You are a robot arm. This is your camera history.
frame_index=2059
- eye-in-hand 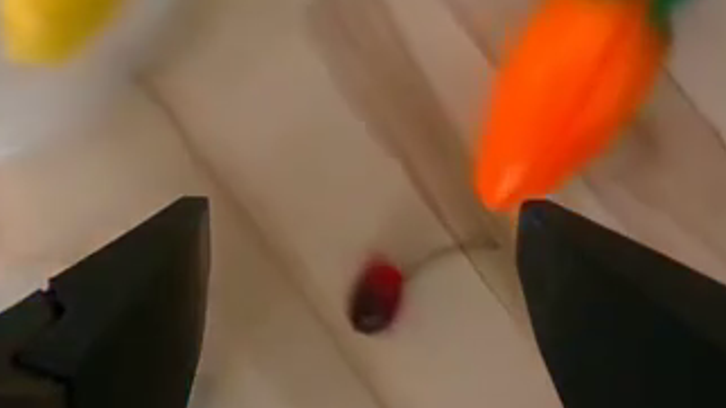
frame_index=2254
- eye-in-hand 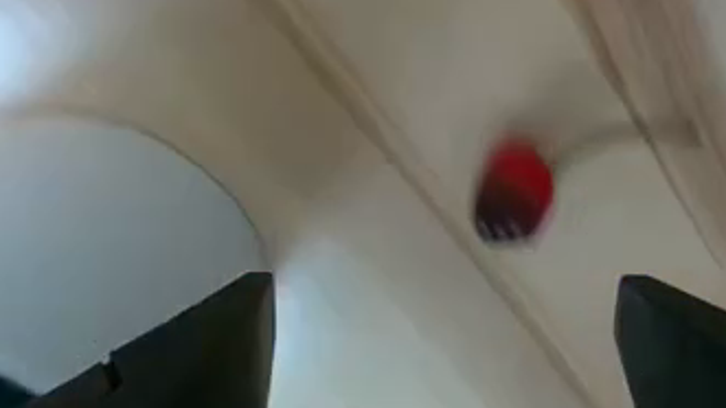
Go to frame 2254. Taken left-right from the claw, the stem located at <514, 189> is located 2.3 centimetres right.
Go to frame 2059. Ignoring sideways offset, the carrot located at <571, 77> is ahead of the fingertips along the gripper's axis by 10.8 centimetres.
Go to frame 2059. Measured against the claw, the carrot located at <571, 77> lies right.
